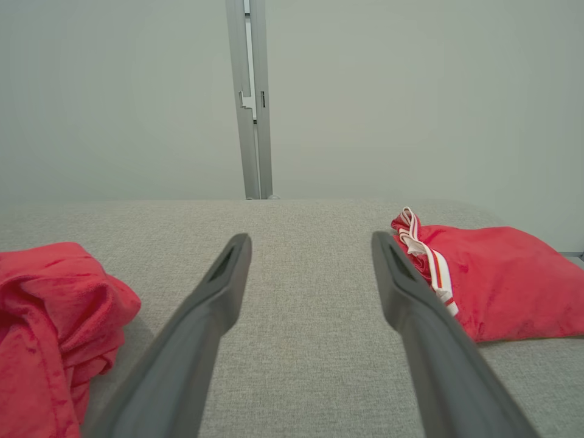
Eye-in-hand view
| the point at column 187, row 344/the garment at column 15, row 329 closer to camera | The point at column 187, row 344. |
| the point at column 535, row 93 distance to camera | 0.66 meters. |
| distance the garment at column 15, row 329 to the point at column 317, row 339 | 0.20 meters. |
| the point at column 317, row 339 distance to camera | 0.25 meters. |
